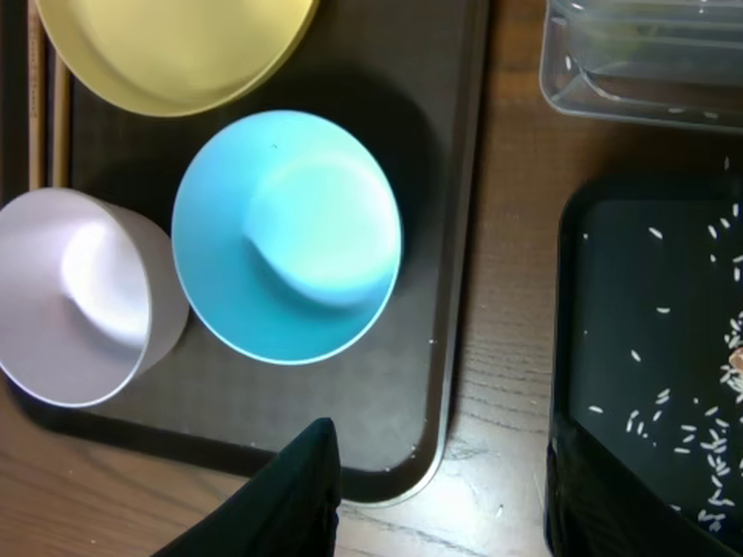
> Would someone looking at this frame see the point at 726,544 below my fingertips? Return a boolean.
true
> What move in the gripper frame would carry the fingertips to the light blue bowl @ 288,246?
8.3 centimetres left, 3.2 centimetres down, 19.4 centimetres forward
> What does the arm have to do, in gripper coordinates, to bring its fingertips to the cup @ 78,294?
23.0 centimetres left, 7.3 centimetres down, 21.3 centimetres forward
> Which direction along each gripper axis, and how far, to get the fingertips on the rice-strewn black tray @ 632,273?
9.7 centimetres right, 3.0 centimetres down, 15.4 centimetres forward
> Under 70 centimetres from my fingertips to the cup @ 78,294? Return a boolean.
true
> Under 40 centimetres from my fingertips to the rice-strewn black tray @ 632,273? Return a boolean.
true
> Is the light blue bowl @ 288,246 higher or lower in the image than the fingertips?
higher
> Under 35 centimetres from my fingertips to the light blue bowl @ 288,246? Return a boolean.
true
